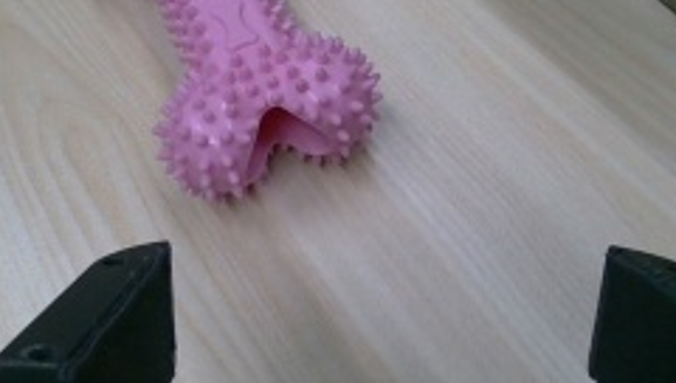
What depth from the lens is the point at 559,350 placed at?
150 millimetres

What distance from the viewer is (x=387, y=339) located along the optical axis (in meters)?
0.15

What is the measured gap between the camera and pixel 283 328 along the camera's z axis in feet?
0.51

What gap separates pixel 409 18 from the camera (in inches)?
7.76

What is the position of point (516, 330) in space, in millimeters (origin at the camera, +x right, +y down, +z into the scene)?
(45, 35, 153)

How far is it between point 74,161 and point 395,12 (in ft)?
0.36

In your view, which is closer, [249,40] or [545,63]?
[249,40]

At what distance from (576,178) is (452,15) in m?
0.07

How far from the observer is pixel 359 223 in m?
0.17

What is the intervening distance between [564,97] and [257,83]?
0.09 metres

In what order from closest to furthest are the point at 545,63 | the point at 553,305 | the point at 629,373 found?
1. the point at 629,373
2. the point at 553,305
3. the point at 545,63

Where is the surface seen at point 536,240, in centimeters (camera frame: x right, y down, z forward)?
(5.2, 1.3, 16.3)

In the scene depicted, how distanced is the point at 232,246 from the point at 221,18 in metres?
0.06

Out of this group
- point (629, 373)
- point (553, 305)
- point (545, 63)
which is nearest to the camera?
point (629, 373)

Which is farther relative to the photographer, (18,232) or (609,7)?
(609,7)

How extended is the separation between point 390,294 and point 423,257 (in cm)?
1.4

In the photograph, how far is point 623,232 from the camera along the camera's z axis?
16.3cm

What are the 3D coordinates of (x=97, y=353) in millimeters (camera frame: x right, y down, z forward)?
(-27, 18, 67)

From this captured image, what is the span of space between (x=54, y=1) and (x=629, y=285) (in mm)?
196

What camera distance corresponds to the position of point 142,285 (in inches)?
3.15

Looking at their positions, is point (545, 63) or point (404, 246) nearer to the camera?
point (404, 246)

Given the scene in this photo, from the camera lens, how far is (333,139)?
160 mm

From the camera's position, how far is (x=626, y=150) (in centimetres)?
17.4
